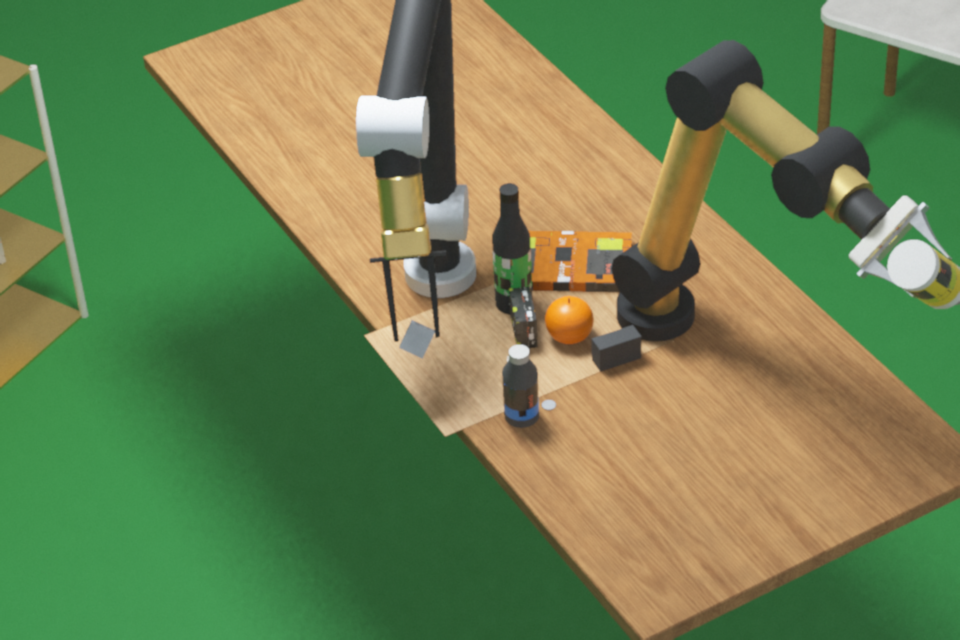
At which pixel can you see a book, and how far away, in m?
(575, 260), 3.717 m

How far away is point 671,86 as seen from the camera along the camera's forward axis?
3.232 m

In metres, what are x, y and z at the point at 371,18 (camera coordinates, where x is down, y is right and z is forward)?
(-0.567, -0.204, 4.310)

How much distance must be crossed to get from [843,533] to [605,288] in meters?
0.630

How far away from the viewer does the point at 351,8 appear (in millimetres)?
4339

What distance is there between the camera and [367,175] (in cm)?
394.6

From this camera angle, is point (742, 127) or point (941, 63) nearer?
point (742, 127)

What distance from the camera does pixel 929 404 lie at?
4.799 m

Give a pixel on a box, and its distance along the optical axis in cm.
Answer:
(523, 317), 355.8 cm

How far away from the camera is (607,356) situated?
352.8 centimetres

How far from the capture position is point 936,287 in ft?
9.969

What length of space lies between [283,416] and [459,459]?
0.402 meters

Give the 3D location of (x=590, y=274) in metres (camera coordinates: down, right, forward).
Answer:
(-0.073, 0.178, 3.689)

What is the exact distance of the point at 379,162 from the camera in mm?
3364

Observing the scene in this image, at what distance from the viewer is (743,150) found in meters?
5.485

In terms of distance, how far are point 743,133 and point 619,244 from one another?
0.566 m

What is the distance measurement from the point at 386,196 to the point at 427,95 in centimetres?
23.0

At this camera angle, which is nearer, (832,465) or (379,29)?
(832,465)

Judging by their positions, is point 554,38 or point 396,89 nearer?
point 396,89
